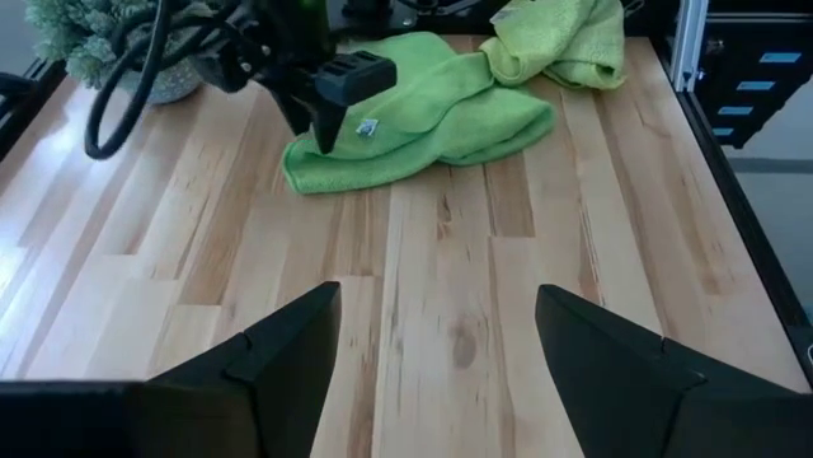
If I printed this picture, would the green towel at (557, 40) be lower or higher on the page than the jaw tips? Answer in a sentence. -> In the picture, the green towel at (557, 40) appears higher than the jaw tips.
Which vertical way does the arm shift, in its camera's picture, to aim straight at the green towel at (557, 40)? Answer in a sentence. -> The gripper, to aim squarely at the green towel at (557, 40), must move in the image up.
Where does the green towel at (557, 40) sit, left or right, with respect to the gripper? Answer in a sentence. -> The green towel at (557, 40) is positioned to the gripper's right.
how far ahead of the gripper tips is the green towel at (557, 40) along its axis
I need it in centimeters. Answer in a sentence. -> Along the tool axis, the green towel at (557, 40) sits beyond the tool tip by 39.1 centimetres.
